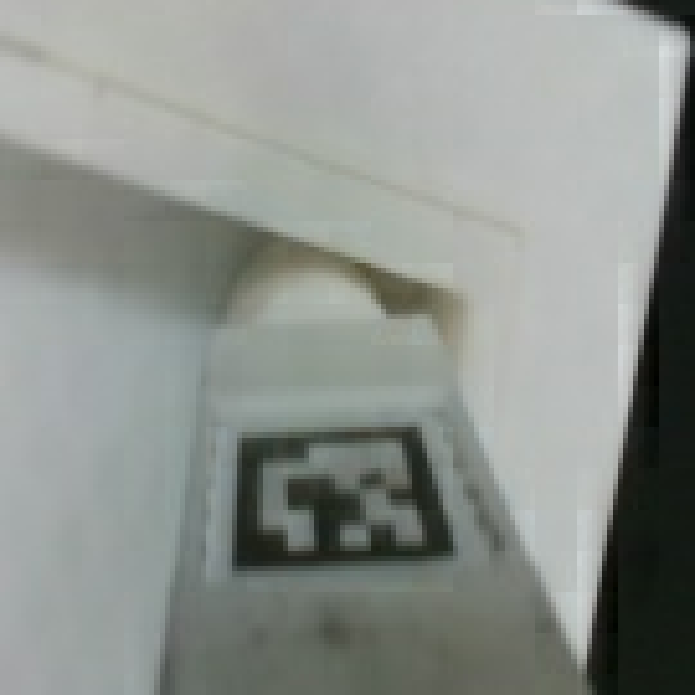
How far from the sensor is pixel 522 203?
121mm

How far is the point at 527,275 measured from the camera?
12.2 cm

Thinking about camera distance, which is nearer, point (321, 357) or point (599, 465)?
point (321, 357)

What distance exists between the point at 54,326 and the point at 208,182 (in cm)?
4.1

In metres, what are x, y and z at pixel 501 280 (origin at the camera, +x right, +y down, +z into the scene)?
(0.023, -0.005, 0.122)

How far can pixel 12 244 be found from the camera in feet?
0.447

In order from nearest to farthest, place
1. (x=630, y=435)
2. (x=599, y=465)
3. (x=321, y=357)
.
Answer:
(x=321, y=357), (x=599, y=465), (x=630, y=435)

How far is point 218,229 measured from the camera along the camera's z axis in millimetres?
140

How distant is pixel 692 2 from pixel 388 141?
65 mm

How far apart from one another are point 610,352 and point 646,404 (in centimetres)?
3.7

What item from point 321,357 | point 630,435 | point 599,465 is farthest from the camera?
point 630,435

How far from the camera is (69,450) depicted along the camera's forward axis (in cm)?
14.2

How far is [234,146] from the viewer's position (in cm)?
11.4

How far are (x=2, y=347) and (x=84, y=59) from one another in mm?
43

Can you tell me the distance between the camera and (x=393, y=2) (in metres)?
0.114

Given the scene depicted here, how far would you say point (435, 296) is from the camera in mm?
122

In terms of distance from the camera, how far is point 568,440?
126 millimetres

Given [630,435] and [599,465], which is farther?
[630,435]

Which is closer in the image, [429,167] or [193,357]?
[429,167]

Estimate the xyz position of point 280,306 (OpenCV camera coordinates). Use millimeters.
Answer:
(-10, -3, 120)

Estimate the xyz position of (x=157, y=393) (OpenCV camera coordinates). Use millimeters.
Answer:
(-34, 5, 142)

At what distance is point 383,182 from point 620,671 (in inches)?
3.31

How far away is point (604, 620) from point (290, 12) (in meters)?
0.095
